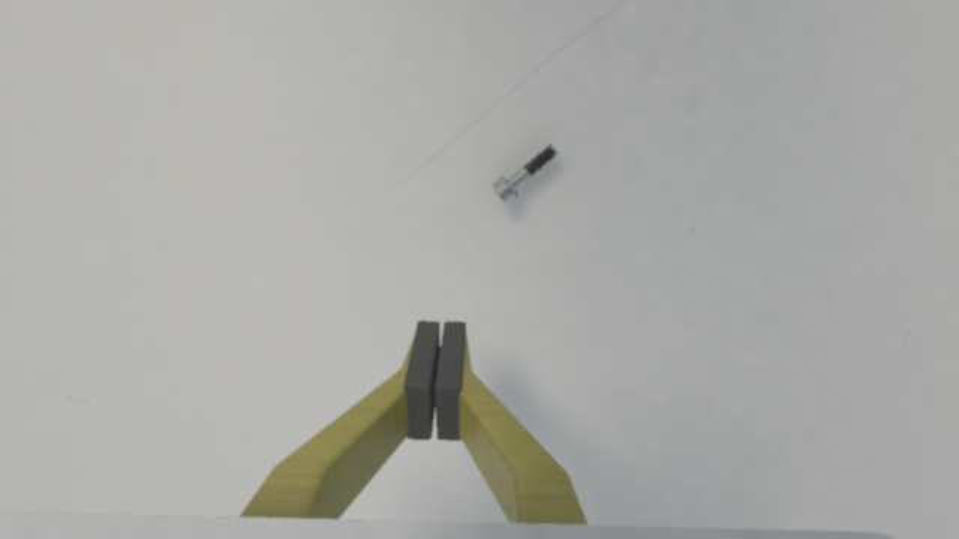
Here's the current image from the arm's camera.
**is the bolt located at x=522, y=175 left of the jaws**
No.

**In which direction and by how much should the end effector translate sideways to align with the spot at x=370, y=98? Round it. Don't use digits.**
Left by two centimetres.

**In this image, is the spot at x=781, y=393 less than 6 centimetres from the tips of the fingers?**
No.

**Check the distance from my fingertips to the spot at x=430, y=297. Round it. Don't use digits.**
Three centimetres.

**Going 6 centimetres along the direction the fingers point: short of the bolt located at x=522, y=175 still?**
No.

